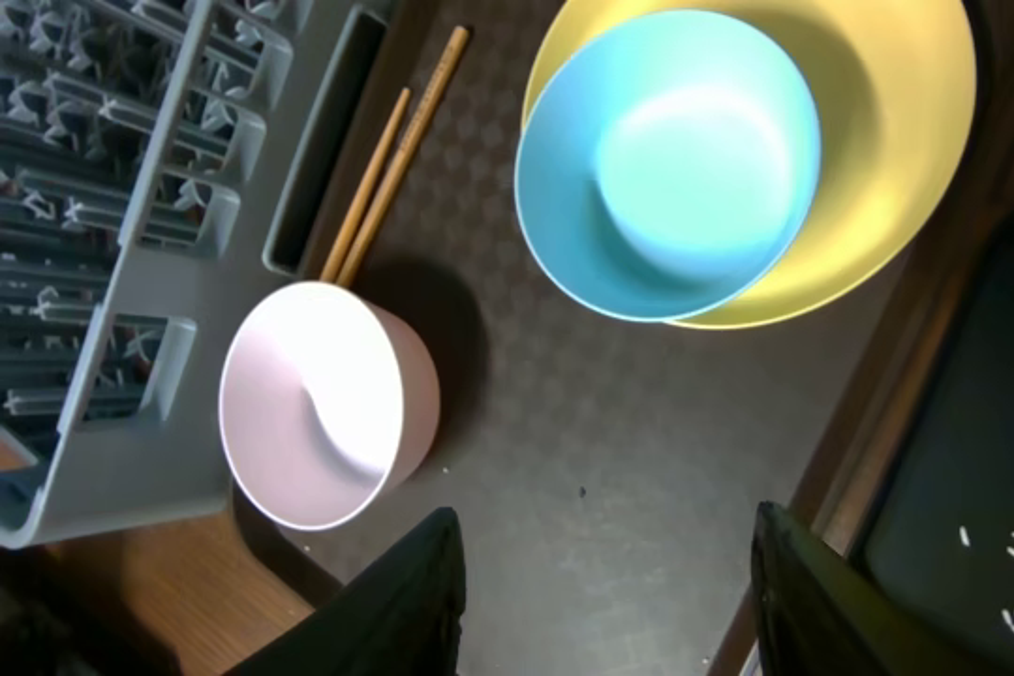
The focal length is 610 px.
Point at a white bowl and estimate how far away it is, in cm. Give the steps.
Position in the image: (327, 410)
Endpoints: (231, 465), (411, 332)
Size in the image = sqrt((411 - 231)**2 + (465 - 332)**2) = 224 px
Real size ~ 11.8 cm
Depth = focal length * real size / size in the image = 610 * 11.8 / 224 = 32.1 cm
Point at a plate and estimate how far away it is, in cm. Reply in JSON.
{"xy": [883, 53], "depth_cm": 24.1}
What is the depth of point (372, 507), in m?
0.34
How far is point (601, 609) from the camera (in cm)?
28.2
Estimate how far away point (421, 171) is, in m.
0.33
